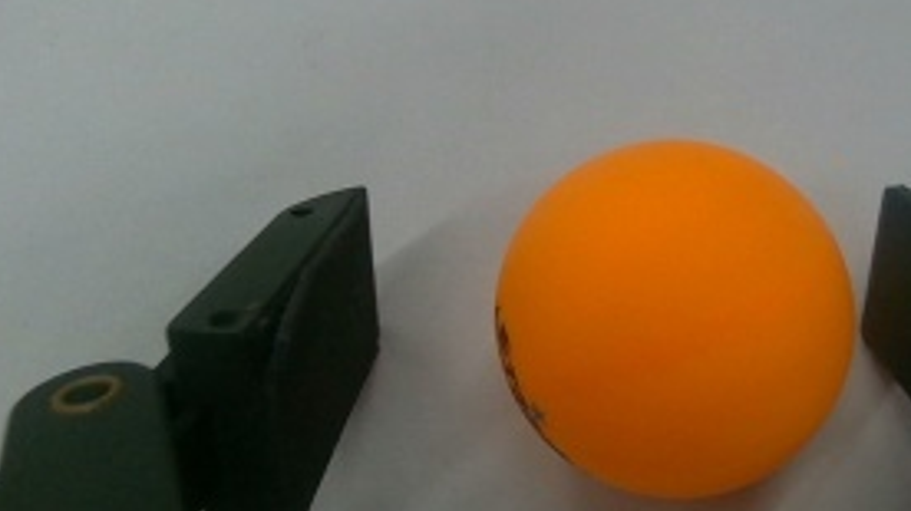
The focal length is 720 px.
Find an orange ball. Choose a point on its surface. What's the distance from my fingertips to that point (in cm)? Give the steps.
Where the fingertips would meet: at (612, 240), depth ~ 11.2 cm
Orange ball: at (678, 298), depth ~ 6.9 cm
Forward = object depth - fingertip depth = 6.9 - 11.2 = -4.3 cm
Right of the fingertips ~ 0.3 cm
Down from the fingertips ~ 0.5 cm
Straight-line distance = sqrt(forward**2 + right**2 + down**2) = sqrt((-4.3)**2 + 0.3**2 + 0.5**2) = 4.3 cm
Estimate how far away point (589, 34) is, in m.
0.13
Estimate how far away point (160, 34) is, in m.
0.13
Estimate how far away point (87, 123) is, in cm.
12.2
